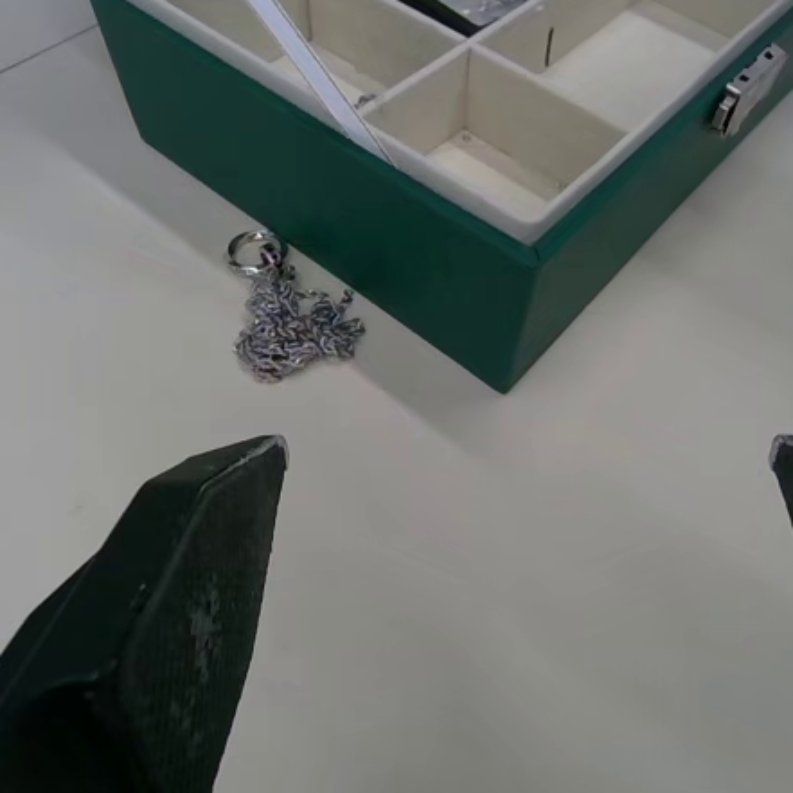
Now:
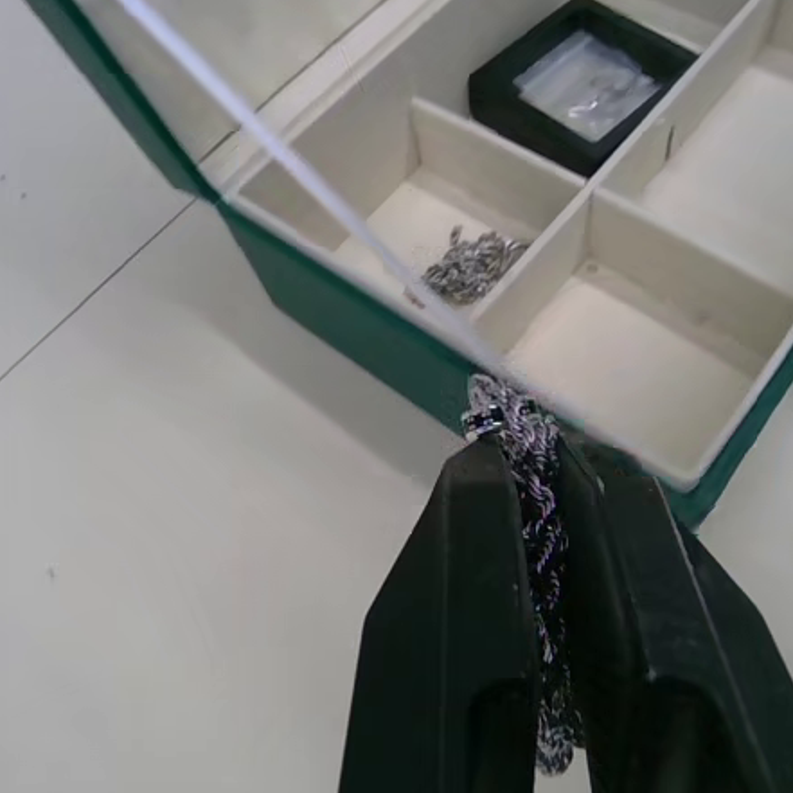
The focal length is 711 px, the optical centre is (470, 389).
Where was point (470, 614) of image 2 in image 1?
on the gripper
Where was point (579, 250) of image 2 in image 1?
[455, 113]
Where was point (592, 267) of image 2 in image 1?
[466, 136]
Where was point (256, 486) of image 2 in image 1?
[92, 294]
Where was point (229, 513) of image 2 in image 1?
[57, 317]
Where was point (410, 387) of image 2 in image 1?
[272, 198]
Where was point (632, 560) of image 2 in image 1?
on the gripper
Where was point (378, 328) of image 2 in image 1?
[243, 108]
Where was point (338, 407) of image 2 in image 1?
[195, 232]
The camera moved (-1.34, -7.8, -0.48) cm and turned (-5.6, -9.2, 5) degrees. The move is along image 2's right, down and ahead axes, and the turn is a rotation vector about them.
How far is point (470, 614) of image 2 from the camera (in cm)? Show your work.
Match in image 1: it moves with the camera, so can't triangulate
Depth by eye ≈ 6.2 cm
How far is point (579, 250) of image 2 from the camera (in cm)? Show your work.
Match in image 1: (455, 113)
Lens distortion: small
With the camera's turn undone = (455, 113) rotated by (5.6, 9.2, -5) degrees = (543, 25)
Disparity in y = 25 − 250 = -225 px
Pixels from centre = 25 − 389 = -364 px
Depth = (focal length × move down − pixels from centre × move ahead) ÷ disparity = (711 × (-7.8) − (-364) × (-0.48)) ÷ (-225) = (-5545.8 − 174.72) ÷ (-225) = -5720.52 ÷ (-225) = 25.4 cm
